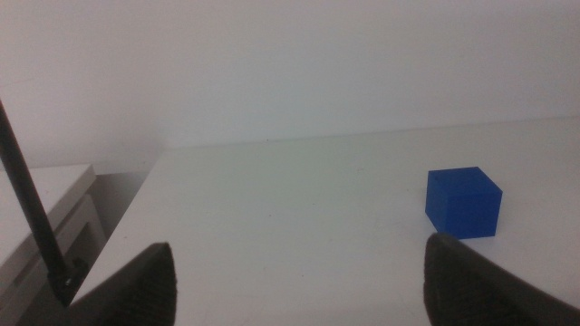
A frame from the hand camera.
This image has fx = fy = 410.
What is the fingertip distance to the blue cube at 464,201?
0.299 meters
